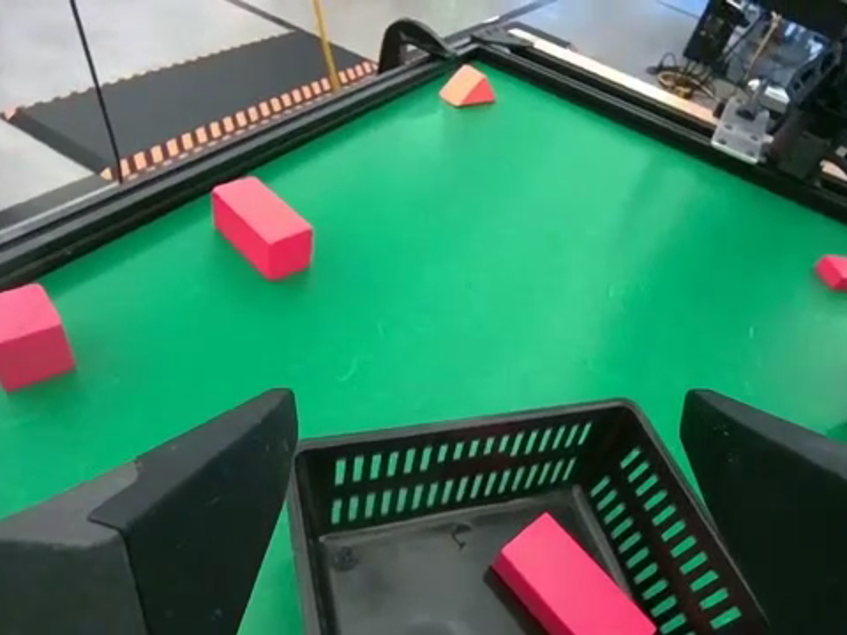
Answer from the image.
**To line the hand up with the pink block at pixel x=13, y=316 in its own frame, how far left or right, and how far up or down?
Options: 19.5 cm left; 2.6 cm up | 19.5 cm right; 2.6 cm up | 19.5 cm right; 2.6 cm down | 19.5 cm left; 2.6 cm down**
19.5 cm left; 2.6 cm down

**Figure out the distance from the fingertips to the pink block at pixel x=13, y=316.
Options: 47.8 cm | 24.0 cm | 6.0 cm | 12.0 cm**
24.0 cm

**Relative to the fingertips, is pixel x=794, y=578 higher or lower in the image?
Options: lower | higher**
lower

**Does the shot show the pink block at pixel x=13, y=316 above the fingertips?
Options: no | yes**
yes

